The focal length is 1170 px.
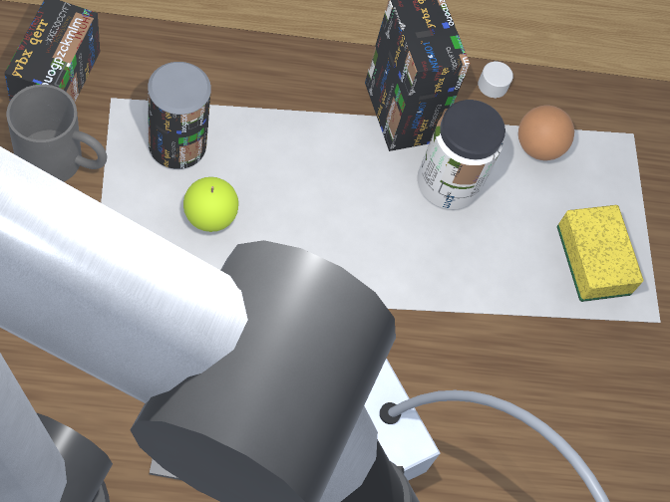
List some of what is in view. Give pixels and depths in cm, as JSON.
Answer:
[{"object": "can", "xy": [177, 115], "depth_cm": 121.2}, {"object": "mug", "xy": [47, 122], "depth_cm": 129.6}, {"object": "cylinder", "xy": [496, 79], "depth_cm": 140.2}, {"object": "ball", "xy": [545, 132], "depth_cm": 133.7}]

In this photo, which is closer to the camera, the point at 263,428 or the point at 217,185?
the point at 263,428

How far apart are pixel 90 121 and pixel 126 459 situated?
400 millimetres

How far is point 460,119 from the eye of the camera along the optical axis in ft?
4.09

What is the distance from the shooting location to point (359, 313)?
594 mm

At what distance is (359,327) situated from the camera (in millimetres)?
592

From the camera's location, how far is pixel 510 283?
131.1 centimetres

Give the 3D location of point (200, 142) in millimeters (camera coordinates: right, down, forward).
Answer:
(-148, -119, 1285)

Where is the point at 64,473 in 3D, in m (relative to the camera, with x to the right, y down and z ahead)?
(-0.232, 0.191, 0.996)

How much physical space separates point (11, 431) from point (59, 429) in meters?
0.16

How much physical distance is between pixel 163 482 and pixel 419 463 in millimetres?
254

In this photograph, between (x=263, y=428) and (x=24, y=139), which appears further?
(x=24, y=139)

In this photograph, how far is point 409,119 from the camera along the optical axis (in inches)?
51.53

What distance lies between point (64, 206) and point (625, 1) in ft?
6.42

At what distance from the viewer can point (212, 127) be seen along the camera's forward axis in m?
1.35

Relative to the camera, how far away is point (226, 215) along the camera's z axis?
125.1cm

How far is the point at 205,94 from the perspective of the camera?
122.1 cm
